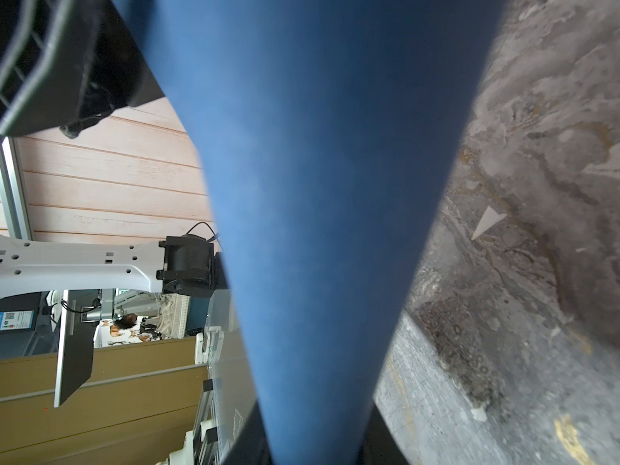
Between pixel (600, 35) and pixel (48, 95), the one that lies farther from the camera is pixel (600, 35).
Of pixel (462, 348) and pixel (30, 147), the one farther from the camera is pixel (30, 147).
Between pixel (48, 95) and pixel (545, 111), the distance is nineteen centimetres.
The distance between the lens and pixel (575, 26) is eleven centimetres.
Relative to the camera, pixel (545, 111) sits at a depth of twelve centimetres.
